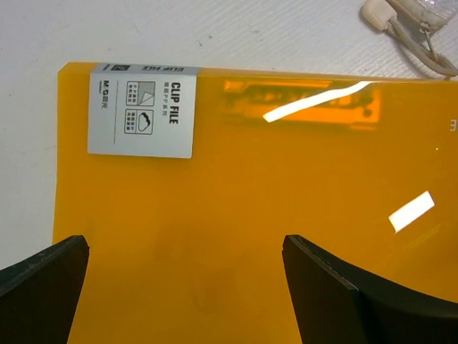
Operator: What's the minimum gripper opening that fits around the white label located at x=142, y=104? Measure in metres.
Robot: 0.069 m.
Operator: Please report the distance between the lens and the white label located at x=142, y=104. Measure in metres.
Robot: 0.222 m.
